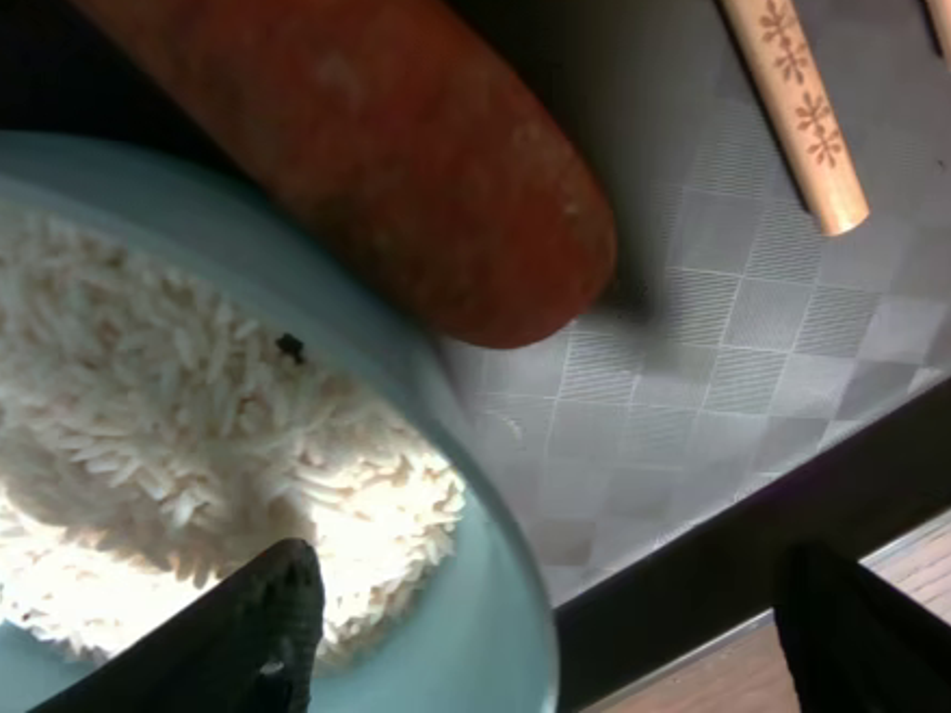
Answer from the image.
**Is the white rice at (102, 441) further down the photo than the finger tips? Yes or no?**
No

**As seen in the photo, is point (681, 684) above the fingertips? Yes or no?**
No

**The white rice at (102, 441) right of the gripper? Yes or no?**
No

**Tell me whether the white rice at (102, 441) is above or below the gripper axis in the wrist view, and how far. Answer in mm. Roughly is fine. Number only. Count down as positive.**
-17

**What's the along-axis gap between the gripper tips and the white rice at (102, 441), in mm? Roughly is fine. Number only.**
6

